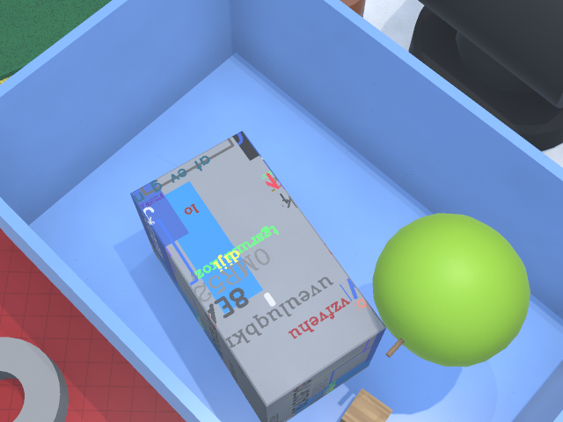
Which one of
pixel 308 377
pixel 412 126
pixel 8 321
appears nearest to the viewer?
pixel 308 377

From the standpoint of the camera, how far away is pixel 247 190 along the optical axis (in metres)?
0.399

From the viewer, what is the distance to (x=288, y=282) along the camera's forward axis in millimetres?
378

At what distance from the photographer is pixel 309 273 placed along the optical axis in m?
0.380

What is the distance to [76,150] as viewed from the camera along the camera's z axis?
464mm

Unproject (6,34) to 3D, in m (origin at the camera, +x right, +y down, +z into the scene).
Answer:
(-0.182, -0.117, 0.513)

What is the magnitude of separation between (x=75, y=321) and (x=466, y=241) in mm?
242

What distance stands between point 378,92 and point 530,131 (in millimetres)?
110

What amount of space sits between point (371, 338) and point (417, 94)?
0.424 feet

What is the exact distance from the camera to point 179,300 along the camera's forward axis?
0.461 m

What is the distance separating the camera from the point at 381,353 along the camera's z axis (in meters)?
0.448

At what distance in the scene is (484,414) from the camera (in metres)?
0.434

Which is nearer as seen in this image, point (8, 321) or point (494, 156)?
point (494, 156)

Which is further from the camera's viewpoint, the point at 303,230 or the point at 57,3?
the point at 57,3

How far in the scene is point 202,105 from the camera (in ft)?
1.694

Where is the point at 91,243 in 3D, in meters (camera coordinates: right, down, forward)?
(-0.116, 0.020, 0.475)

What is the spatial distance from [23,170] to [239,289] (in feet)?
0.499
